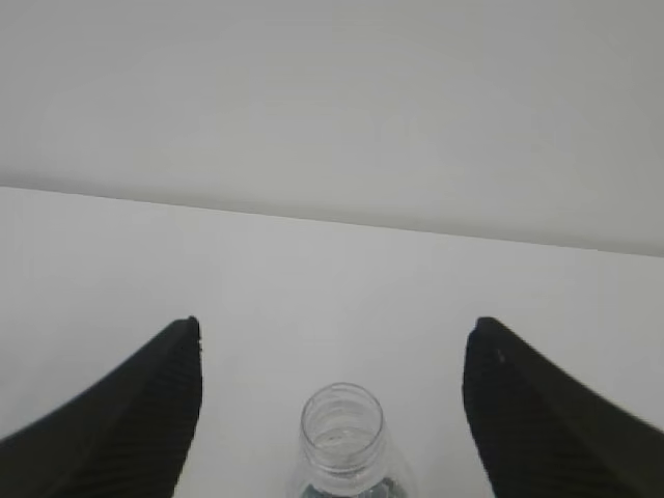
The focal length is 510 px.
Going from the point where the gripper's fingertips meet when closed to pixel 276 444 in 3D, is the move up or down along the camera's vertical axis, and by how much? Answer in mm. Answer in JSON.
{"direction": "down", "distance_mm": 118}

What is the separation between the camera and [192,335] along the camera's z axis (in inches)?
4.39

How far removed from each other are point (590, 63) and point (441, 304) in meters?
0.213

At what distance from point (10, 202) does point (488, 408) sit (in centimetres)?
61.8

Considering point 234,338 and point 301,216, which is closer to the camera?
point 234,338

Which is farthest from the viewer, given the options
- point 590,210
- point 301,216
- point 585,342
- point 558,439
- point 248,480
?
point 301,216

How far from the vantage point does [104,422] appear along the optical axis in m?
0.076

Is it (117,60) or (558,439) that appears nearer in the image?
(558,439)

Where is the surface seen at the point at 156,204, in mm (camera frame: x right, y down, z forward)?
(-192, -28, 552)

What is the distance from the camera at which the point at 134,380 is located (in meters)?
0.089

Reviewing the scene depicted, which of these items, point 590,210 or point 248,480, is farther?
point 590,210

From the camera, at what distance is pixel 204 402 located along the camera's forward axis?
0.370 meters

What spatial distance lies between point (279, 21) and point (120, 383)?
1.210ft

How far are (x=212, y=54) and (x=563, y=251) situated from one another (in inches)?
13.94

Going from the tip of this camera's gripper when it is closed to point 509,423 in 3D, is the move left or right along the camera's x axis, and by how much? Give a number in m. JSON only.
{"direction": "right", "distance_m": 0.033}

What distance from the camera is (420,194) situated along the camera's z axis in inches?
19.24

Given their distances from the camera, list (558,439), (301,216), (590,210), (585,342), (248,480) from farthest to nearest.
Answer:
(301,216)
(590,210)
(585,342)
(248,480)
(558,439)

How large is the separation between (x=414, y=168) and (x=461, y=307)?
0.134 metres

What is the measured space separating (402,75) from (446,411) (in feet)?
0.844

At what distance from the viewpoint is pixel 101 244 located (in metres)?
0.509

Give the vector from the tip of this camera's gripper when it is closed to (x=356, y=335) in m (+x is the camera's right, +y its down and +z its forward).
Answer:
(0.019, 0.058, 0.285)

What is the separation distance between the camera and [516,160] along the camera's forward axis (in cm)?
44.0

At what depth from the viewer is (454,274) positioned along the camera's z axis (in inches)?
17.62

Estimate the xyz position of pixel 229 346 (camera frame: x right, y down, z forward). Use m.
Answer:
(-0.083, 0.092, 0.406)

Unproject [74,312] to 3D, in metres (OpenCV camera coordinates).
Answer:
(-0.224, 0.071, 0.443)

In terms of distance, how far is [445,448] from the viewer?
1.096 ft

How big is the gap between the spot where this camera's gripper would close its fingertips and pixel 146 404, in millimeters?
45
